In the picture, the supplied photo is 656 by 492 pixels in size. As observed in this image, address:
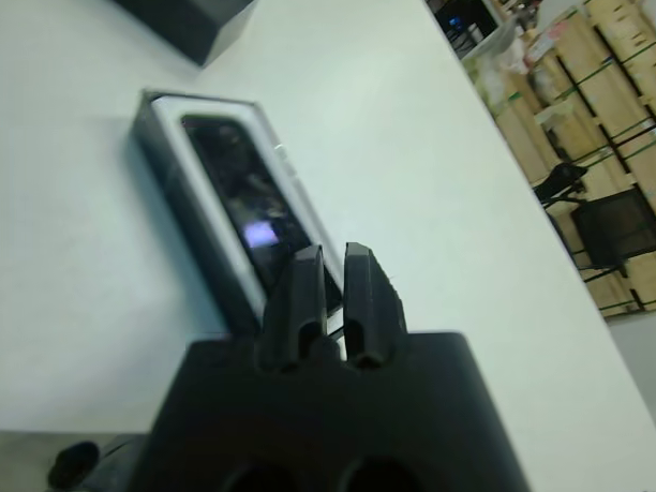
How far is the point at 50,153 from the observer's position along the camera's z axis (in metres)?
0.103

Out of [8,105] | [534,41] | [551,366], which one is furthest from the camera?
[534,41]

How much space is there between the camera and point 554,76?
2.440m

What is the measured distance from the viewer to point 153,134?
0.112 metres

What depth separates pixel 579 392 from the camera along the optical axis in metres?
0.300

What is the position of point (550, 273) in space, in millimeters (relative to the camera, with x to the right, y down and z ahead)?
(287, 36, 403)

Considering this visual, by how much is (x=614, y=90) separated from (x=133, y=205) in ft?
10.318

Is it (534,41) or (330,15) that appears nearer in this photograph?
(330,15)

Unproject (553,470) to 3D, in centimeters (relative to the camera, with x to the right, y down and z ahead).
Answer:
(16.2, 16.1, 21.3)

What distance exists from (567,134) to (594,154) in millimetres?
273

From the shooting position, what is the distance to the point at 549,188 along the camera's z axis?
1.944 metres

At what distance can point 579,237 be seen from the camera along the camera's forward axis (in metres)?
2.026

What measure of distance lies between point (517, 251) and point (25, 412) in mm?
404

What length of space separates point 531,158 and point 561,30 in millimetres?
1068

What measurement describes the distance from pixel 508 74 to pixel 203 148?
280.5cm

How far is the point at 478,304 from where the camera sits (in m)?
0.245

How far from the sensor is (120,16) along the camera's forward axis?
145mm

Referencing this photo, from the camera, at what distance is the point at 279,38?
0.225 meters

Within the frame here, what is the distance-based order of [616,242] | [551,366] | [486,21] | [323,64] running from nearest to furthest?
[323,64] < [551,366] < [616,242] < [486,21]

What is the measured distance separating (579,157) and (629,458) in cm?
266.7

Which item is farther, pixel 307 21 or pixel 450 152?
pixel 450 152

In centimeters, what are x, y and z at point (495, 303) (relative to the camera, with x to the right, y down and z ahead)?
(14.2, 4.9, 26.5)

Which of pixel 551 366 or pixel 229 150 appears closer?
pixel 229 150
